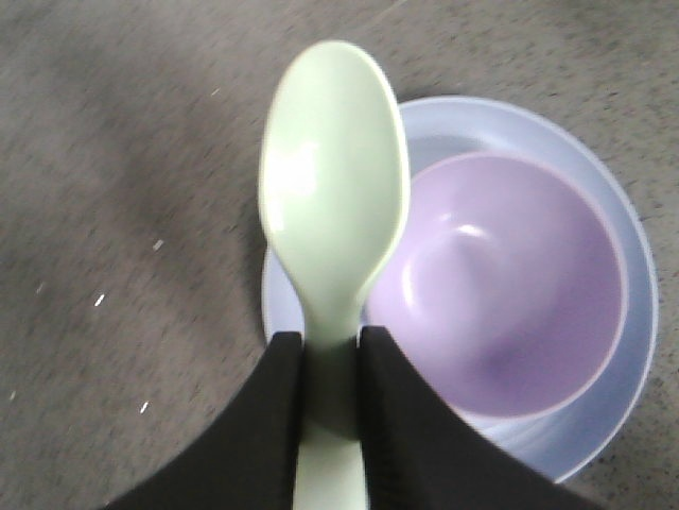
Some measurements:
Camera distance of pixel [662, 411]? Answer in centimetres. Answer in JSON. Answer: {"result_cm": 31.6}
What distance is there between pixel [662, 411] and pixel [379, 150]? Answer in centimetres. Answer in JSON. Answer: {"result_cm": 29.5}
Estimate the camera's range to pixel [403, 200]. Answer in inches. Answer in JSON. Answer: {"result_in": 4.9}
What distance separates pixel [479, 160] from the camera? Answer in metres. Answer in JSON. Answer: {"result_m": 0.274}
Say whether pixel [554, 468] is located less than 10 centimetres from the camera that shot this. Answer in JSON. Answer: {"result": false}
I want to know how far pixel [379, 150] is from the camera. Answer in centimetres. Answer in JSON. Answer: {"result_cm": 12.7}
